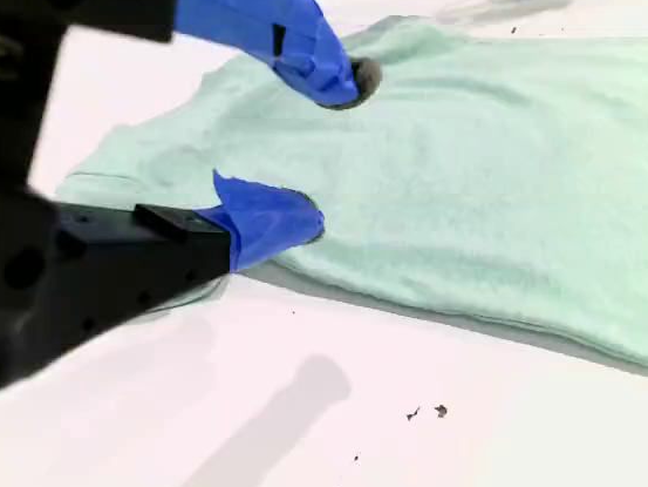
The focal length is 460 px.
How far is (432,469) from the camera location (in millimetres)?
177

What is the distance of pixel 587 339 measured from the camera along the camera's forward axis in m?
0.205

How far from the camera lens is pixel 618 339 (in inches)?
7.89

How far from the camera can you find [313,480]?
184mm

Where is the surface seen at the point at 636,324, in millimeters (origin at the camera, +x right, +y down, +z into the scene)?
(143, 37, 203)

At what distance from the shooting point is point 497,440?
7.13 inches

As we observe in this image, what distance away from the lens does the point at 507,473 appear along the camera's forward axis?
0.171 meters

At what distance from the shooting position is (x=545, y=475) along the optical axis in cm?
16.8

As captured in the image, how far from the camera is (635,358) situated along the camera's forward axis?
195 millimetres

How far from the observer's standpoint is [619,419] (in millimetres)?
177
